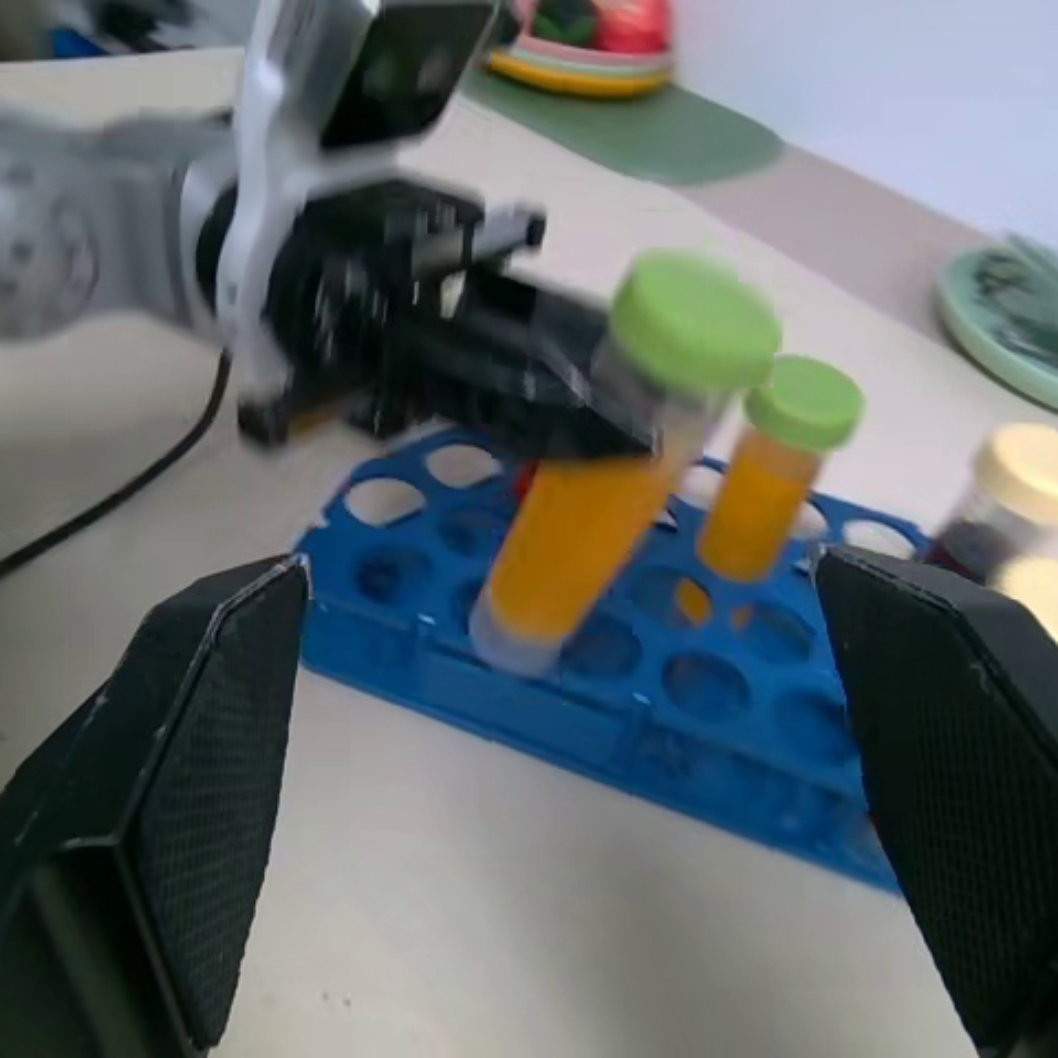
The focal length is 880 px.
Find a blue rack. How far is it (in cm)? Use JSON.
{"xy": [715, 721], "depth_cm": 26.1}
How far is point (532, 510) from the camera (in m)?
0.23
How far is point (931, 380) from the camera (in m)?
0.50
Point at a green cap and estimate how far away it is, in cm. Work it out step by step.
Pixel: (699, 331)
Edge pixels: (625, 280), (768, 376)
Size in the image = √((768 − 625)² + (376 − 280)²) = 172 px
Actual size ≈ 3.6 cm
Distance = focal length × actual size ÷ size in the image = 880 × 3.6 ÷ 172 = 18.4 cm
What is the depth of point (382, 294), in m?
0.21
